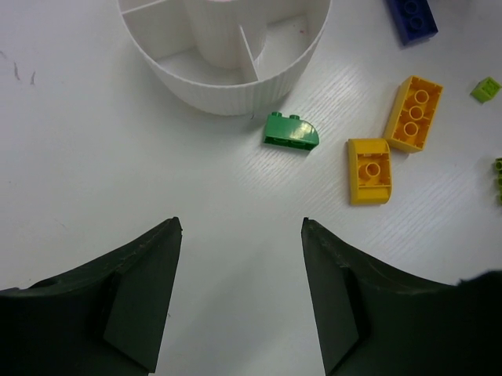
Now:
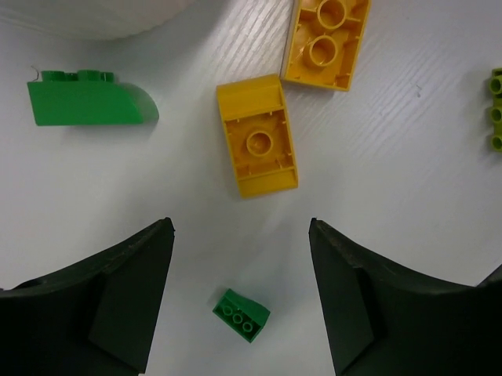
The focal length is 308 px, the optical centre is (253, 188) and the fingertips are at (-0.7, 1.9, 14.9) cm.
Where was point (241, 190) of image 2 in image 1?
[358, 194]
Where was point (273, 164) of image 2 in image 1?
[378, 182]
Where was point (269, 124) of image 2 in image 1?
[378, 160]
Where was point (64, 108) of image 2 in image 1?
[280, 129]
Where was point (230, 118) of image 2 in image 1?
[360, 152]
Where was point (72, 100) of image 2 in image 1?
[285, 126]
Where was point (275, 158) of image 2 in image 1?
[380, 179]
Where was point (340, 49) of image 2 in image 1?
[418, 130]
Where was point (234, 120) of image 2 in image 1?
[362, 154]
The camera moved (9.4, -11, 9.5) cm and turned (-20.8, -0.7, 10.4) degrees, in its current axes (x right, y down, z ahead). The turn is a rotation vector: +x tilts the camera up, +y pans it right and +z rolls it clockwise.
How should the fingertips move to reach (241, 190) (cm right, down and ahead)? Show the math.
Same point in image 1: (358, 194)
Lens distortion: small
With the camera's turn undone = (358, 194) rotated by (20.8, 0.7, -10.4) degrees = (359, 56)
Parallax in y = 56 - 190 = -134 px
Pixels from centre = 56 - 188 = -132 px
Depth = (focal length * move down - pixels from centre * move ahead) / parallax = (308 * (-11) - (-132) * 9.5) / (-134) = (-3388 - (-1254)) / (-134) = -2134 / (-134) = 15.9 cm
Right of the camera = (x - centre x) * depth / focal length = (241 - 253) * 15.9 / 308 = -0.6 cm
Down from the camera = (y - centre y) * depth / focal length = (190 - 188) * 15.9 / 308 = 0.1 cm
From the fingertips = (right, down, depth) - fingertips = (-0.6, 0.1, 15.9) - (-0.7, 1.9, 14.9) = (0.1, -1.8, 1.0) cm
Between the fingers? no
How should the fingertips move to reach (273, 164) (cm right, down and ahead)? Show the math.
Same point in image 1: (378, 182)
Lens distortion: small
With the camera's turn undone = (378, 182) rotated by (20.8, 0.7, -10.4) degrees = (380, 38)
Parallax in y = 38 - 164 = -126 px
Pixels from centre = 38 - 188 = -150 px
Depth = (focal length * move down - pixels from centre * move ahead) / parallax = (308 * (-11) - (-150) * 9.5) / (-126) = (-3388 - (-1425)) / (-126) = -1963 / (-126) = 15.6 cm
Right of the camera = (x - centre x) * depth / focal length = (273 - 253) * 15.6 / 308 = 1.0 cm
Down from the camera = (y - centre y) * depth / focal length = (164 - 188) * 15.6 / 308 = -1.2 cm
From the fingertips = (right, down, depth) - fingertips = (1.0, -1.2, 15.6) - (-0.7, 1.9, 14.9) = (1.7, -3.1, 0.7) cm
Between the fingers? no
